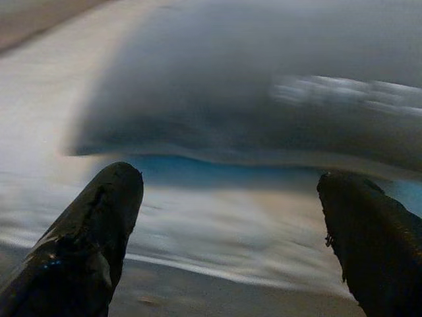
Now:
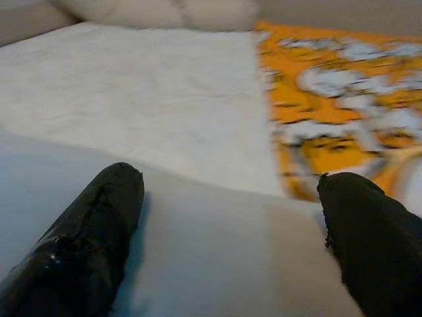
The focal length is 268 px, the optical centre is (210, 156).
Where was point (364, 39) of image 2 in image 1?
out of view
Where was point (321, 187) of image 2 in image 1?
on the gripper
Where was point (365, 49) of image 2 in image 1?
out of view
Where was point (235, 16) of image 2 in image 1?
out of view
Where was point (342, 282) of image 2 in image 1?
on the gripper
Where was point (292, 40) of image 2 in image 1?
out of view
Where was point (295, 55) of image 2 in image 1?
out of view
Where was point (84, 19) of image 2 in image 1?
out of view
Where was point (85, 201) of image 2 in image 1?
on the gripper
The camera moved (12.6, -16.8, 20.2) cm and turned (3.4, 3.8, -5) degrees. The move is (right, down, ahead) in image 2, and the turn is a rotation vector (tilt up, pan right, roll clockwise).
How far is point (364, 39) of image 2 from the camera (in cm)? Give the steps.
Same point in image 1: out of view, so can't triangulate
Estimated depth ≈ 88.9 cm
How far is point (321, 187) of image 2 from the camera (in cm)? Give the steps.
Same point in image 1: it moves with the camera, so can't triangulate
Estimated depth ≈ 9.1 cm
